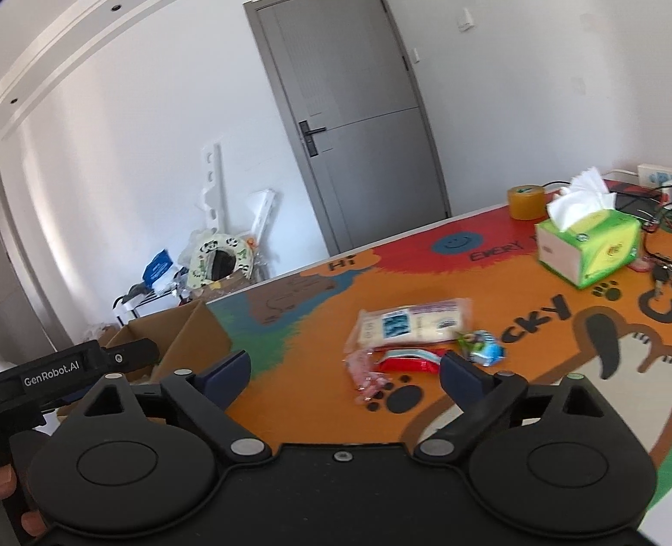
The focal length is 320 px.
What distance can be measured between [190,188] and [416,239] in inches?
67.78

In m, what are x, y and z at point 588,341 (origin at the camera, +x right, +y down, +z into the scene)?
(0.244, 0.065, 0.236)

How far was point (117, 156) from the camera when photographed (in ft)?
5.63

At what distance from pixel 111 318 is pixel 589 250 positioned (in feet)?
9.36

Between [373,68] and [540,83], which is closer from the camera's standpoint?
[540,83]

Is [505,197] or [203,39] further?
[203,39]

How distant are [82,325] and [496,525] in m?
3.09

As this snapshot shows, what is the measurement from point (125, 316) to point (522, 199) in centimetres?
243.4

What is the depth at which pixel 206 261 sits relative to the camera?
1699 mm

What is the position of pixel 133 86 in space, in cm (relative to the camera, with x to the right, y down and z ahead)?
(-134.1, -122.8, 155.1)

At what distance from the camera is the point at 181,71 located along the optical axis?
156.7 centimetres

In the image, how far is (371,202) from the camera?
200.3cm

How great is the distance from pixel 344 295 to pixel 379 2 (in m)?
2.03

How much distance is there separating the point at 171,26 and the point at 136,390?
235.2 cm

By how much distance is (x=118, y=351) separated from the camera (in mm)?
160

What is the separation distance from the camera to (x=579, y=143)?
2.236ft

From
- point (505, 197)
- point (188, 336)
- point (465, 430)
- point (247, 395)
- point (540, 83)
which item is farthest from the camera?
point (505, 197)

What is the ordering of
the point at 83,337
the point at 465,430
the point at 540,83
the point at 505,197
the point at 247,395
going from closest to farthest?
the point at 465,430 → the point at 247,395 → the point at 540,83 → the point at 505,197 → the point at 83,337

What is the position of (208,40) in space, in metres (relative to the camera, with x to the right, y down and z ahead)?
(-0.805, -1.452, 1.508)

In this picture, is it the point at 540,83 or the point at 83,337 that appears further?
the point at 83,337

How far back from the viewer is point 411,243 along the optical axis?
595 millimetres

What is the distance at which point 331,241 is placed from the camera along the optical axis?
2068mm

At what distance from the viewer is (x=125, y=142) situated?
1.69m
